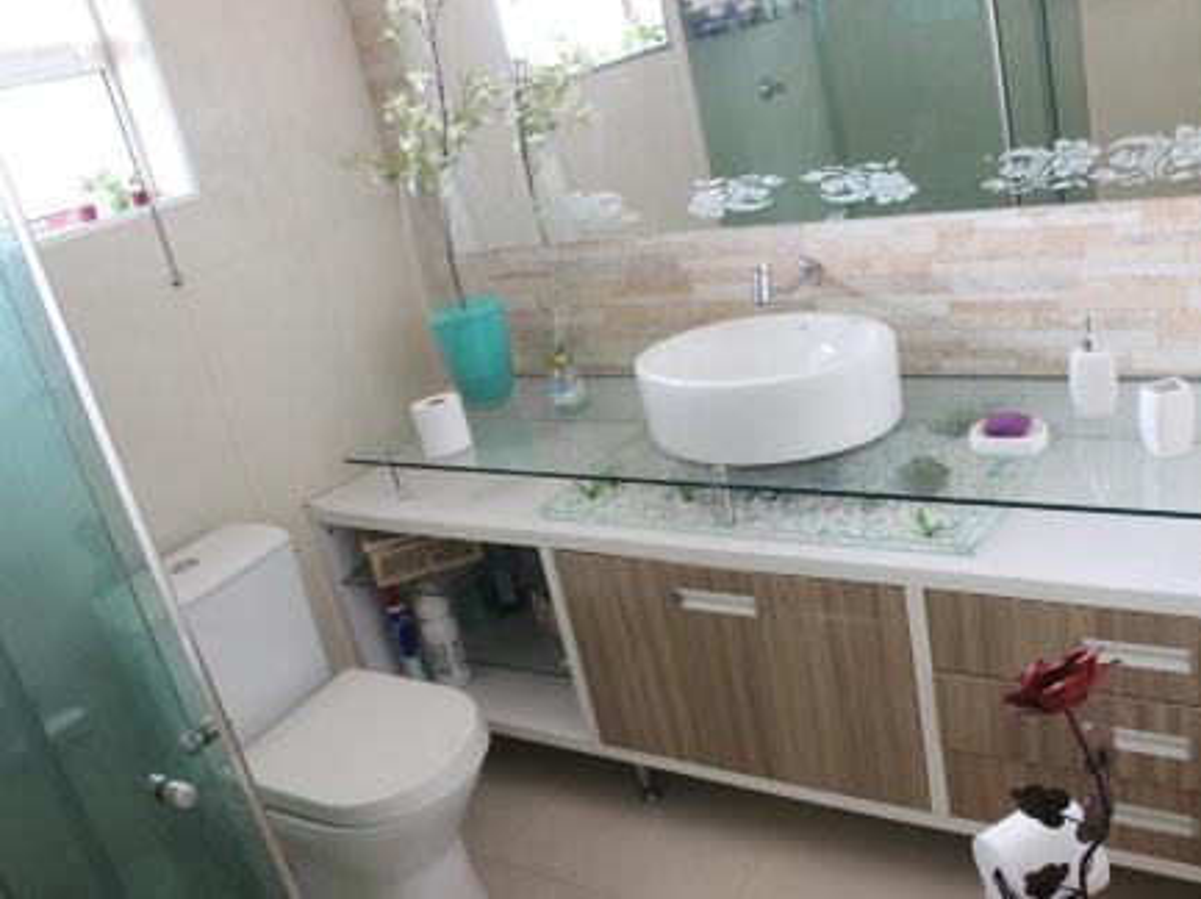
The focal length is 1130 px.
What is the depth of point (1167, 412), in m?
1.603
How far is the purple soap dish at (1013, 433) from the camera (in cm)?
177.1
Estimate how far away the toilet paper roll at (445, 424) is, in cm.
227.5
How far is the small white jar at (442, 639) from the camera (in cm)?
252.1
